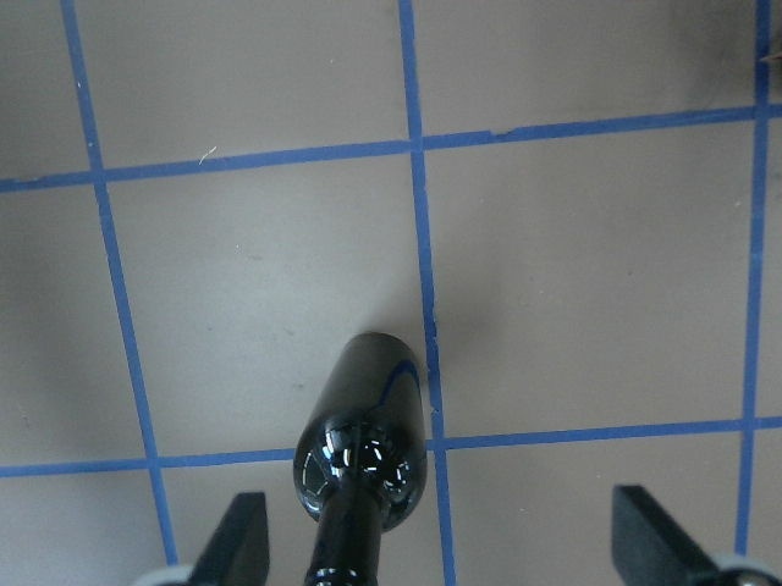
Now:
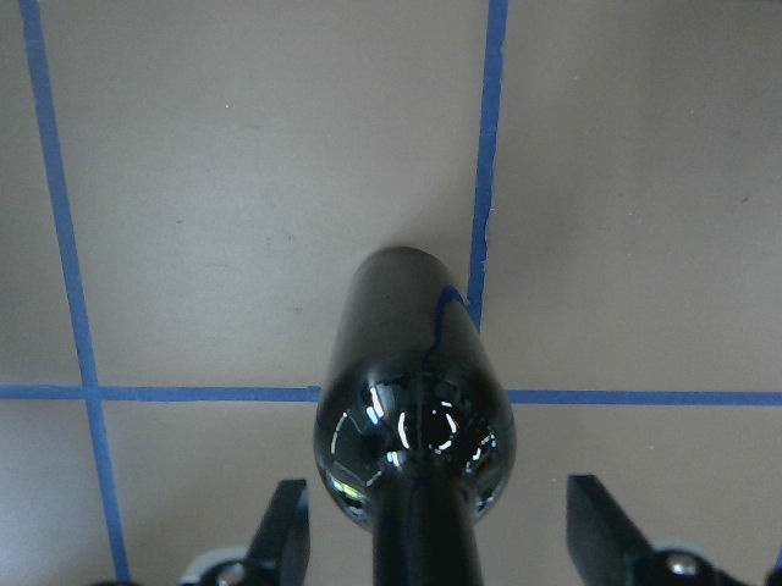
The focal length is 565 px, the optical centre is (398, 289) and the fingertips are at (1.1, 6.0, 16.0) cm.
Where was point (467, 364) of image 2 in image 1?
[395, 415]
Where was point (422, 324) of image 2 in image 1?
[364, 389]
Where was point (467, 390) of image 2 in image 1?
[391, 433]
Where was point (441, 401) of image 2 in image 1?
[372, 440]
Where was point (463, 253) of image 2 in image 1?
[419, 333]
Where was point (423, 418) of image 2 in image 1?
[359, 451]
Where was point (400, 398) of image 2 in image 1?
[344, 440]
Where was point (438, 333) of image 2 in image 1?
[385, 394]
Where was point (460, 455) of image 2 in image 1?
[381, 475]
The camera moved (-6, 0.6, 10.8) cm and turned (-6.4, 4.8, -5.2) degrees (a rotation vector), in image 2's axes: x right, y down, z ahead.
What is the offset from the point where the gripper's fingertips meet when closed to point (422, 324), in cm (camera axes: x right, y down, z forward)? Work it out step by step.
Match in image 1: (364, 389)
Lens distortion: small
With the camera's turn undone = (364, 389) rotated by (6.4, -4.8, 5.2) degrees = (311, 320)
Parallax in x = 311 - 422 = -111 px
Pixels from centre = 311 - 398 = -87 px
Depth = (focal length · move right - pixels from centre · move ahead) / parallax = (565 · (-6) - (-87) · 10.8) / (-111) = (-3390 - (-939.6)) / (-111) = -2450.4 / (-111) = 22.1 cm
Right of the camera = (x - centre x) · depth / focal length = (422 - 398) · 22.1 / 565 = 0.9 cm
Down from the camera = (y - centre y) · depth / focal length = (324 - 289) · 22.1 / 565 = 1.4 cm
Offset = (right, down, depth) - fingertips = (0.9, 1.4, 22.1) - (1.1, 6.0, 16.0) = (-0.2, -4.6, 6.1) cm
Would closing now pinch that exact spot? no
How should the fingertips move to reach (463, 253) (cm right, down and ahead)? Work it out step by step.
Match in image 1: (419, 333)
Lens distortion: small
With the camera's turn undone = (419, 333) rotated by (6.4, -4.8, 5.2) degrees = (370, 269)
Parallax in x = 370 - 463 = -93 px
Pixels from centre = 370 - 398 = -28 px
Depth = (focal length · move right - pixels from centre · move ahead) / parallax = (565 · (-6) - (-28) · 10.8) / (-93) = (-3390 - (-302.4)) / (-93) = -3087.6 / (-93) = 33.2 cm
Right of the camera = (x - centre x) · depth / focal length = (463 - 398) · 33.2 / 565 = 3.8 cm
Down from the camera = (y - centre y) · depth / focal length = (253 - 289) · 33.2 / 565 = -2.1 cm
Offset = (right, down, depth) - fingertips = (3.8, -2.1, 33.2) - (1.1, 6.0, 16.0) = (2.7, -8.1, 17.2) cm
Would closing now pinch that exact spot? no
